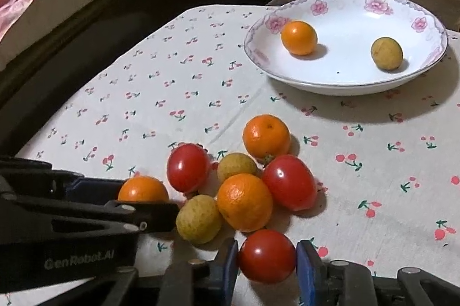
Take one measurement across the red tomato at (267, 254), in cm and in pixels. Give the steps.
True size: about 2.4 cm
Edges: (267, 229), (267, 284)
Size in the image = 284 - 229 = 55 px
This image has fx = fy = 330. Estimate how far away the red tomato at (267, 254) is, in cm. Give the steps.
Depth = focal length * true size / size in the image = 330 * 2.4 / 55 = 14.4 cm
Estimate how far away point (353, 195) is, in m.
0.202
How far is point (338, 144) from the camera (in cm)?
23.0
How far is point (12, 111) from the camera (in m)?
0.319
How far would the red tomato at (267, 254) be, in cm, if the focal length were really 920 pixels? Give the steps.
Depth = focal length * true size / size in the image = 920 * 2.4 / 55 = 40.1 cm
